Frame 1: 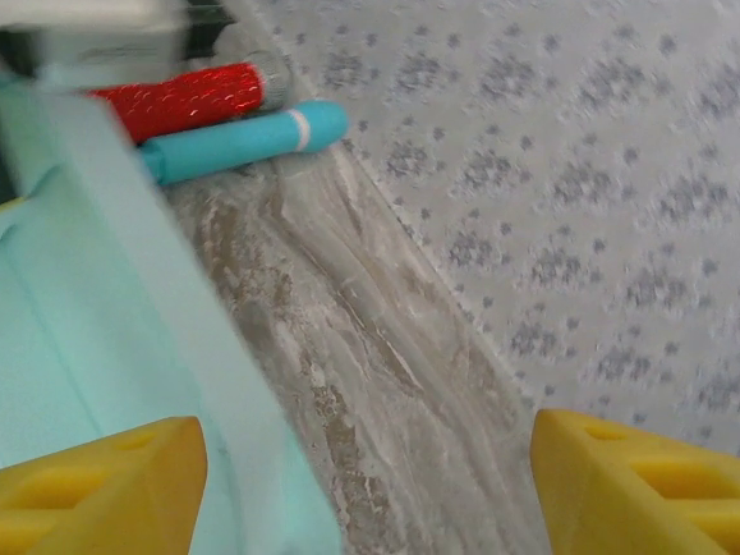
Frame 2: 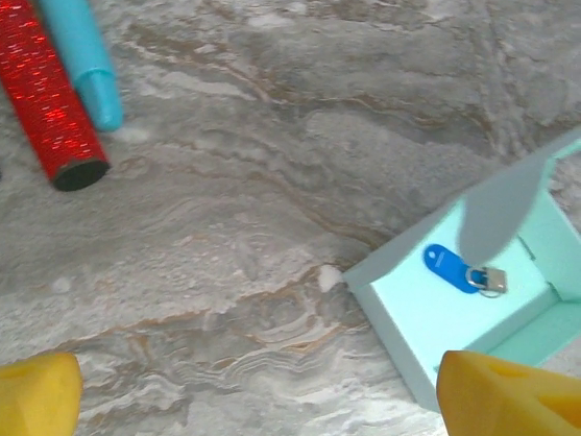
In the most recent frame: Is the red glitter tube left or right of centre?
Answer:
left
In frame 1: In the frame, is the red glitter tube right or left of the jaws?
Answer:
left
